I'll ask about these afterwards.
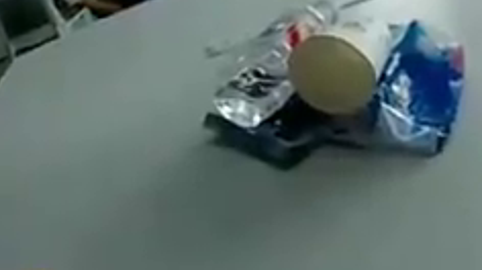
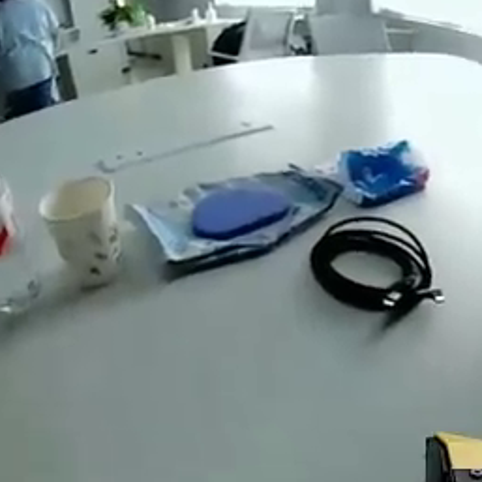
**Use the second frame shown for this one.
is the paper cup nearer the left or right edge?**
left

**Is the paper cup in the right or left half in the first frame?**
right

